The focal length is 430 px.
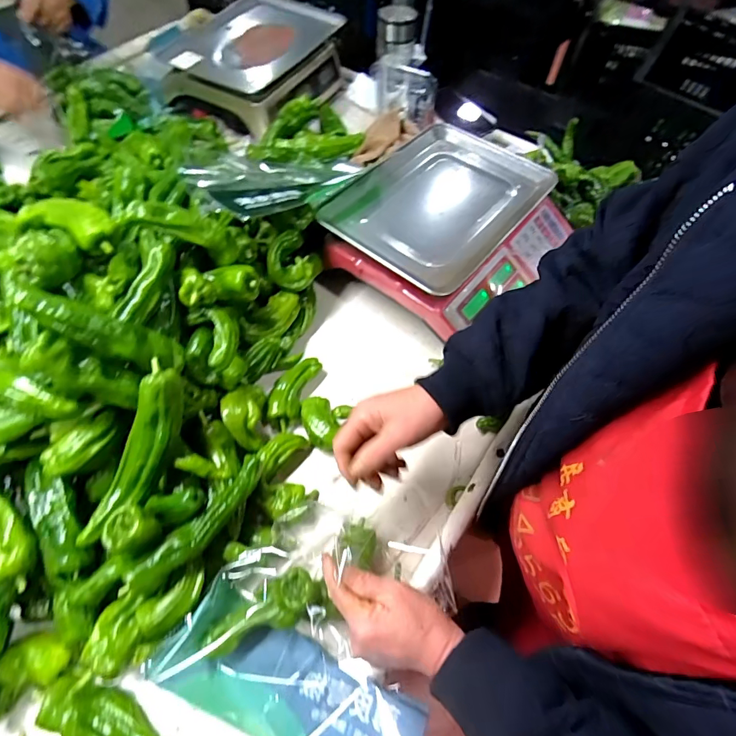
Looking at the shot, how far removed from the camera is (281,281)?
0.594 meters

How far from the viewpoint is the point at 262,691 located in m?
0.402

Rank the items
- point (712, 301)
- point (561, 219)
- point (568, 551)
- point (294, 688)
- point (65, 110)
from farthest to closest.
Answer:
1. point (65, 110)
2. point (561, 219)
3. point (294, 688)
4. point (568, 551)
5. point (712, 301)

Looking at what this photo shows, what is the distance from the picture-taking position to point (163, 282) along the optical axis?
19.09 inches

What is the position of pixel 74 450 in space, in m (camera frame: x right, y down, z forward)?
(-0.284, 0.080, 0.421)

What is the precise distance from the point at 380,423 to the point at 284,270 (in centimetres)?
29.3

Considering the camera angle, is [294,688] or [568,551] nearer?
[568,551]

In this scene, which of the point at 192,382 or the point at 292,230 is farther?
the point at 292,230

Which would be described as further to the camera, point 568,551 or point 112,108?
point 112,108

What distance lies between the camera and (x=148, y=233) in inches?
19.67

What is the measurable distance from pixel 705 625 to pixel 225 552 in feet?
1.292

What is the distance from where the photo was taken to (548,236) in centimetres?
69.7

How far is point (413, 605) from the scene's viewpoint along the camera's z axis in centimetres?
38.6

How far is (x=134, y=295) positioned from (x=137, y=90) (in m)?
0.662

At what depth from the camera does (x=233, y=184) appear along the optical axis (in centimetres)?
59.2

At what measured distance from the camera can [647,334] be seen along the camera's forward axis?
23.3 cm

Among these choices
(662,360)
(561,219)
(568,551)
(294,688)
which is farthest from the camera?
(561,219)

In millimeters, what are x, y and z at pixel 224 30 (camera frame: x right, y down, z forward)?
(-294, -694, 903)

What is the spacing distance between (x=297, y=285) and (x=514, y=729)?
1.698 feet

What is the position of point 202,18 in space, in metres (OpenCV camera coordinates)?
(-0.408, -0.865, 1.087)

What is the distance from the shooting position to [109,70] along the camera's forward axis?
0.877 meters

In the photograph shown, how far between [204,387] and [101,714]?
325 millimetres

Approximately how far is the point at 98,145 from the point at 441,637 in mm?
930
